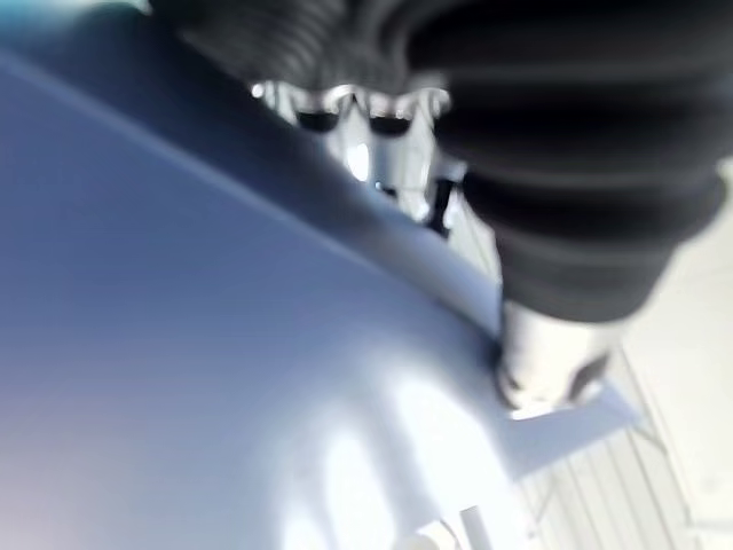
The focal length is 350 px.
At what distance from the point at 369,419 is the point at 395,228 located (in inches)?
2.48

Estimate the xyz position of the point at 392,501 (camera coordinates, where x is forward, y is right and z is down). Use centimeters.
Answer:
(15.5, 0.7, 9.7)

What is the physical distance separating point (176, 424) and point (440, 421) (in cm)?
8.8

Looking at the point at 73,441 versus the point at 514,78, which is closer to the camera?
the point at 514,78

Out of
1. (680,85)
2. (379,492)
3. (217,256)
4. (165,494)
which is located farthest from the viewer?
(379,492)

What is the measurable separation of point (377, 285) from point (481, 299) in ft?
0.198

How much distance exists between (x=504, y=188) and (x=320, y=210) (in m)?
0.038

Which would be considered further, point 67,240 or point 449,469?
point 449,469

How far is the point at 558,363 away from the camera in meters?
0.097

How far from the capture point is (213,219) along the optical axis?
0.061 metres

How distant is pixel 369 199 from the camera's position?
9.9cm

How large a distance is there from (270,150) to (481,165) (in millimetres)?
40

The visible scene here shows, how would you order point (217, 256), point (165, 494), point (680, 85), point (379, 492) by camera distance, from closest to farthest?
point (680, 85), point (217, 256), point (165, 494), point (379, 492)

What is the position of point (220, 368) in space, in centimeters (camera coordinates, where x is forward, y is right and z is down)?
(7.7, -3.5, 1.9)

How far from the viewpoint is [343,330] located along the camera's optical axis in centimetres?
8.6

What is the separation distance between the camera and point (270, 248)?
0.226 feet

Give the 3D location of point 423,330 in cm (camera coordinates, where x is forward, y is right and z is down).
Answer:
(10.0, 1.3, 1.3)

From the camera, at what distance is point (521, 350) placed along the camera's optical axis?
99 millimetres

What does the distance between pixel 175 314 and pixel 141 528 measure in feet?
0.249

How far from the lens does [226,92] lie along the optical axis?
6.1 centimetres

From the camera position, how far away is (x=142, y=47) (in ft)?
0.162

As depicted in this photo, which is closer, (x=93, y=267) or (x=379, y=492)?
(x=93, y=267)

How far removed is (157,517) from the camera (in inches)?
3.93
